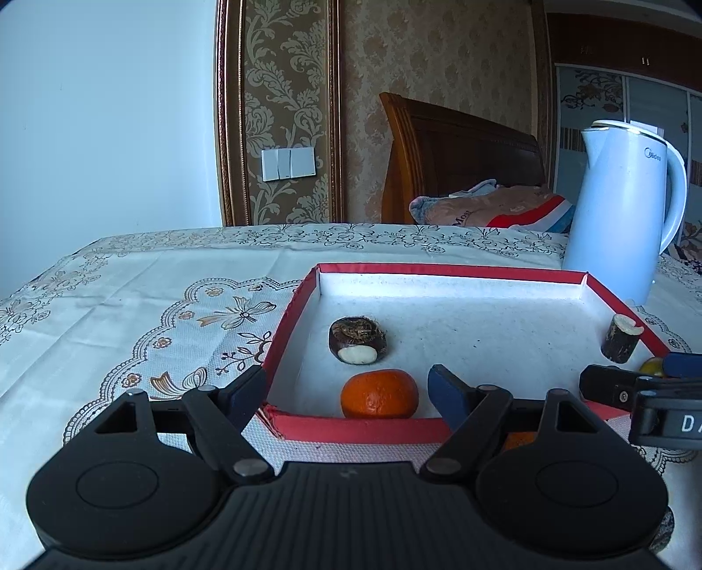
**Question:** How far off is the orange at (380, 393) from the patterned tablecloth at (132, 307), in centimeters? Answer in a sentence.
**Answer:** The patterned tablecloth at (132, 307) and the orange at (380, 393) are 30.4 centimetres apart.

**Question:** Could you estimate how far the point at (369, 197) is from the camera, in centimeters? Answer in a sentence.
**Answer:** The z-distance from the camera to the point at (369, 197) is 120.2 centimetres.

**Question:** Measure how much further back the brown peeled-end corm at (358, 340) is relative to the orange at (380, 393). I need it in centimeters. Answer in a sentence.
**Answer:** The distance from the camera to the brown peeled-end corm at (358, 340) exceeds that to the orange at (380, 393) by 6.5 centimetres.

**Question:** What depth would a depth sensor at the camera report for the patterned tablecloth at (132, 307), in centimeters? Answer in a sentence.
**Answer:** Along the camera's viewing axis, the patterned tablecloth at (132, 307) is 31.6 centimetres out.

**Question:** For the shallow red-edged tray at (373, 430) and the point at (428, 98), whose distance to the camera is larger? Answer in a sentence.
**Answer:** Of the shallow red-edged tray at (373, 430) and the point at (428, 98), the camera is farther from the point at (428, 98).

